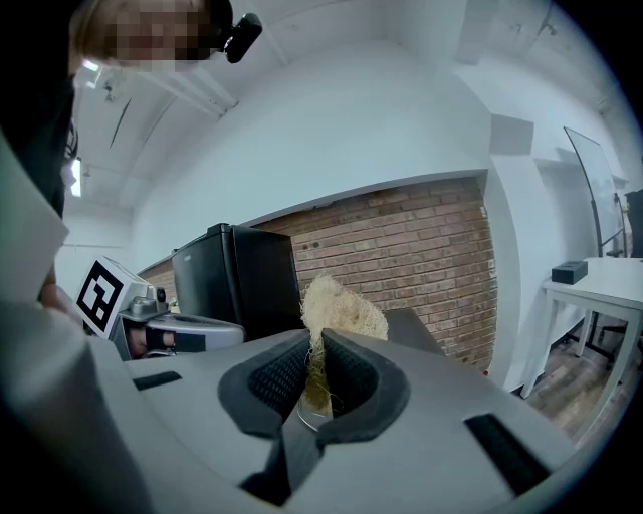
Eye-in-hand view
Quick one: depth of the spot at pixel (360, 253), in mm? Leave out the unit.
840
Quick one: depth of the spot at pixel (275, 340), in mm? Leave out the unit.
88
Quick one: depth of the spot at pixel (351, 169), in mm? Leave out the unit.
719
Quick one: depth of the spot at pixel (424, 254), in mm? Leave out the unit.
731
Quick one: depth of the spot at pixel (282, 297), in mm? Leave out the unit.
585
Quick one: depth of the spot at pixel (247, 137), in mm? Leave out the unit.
932
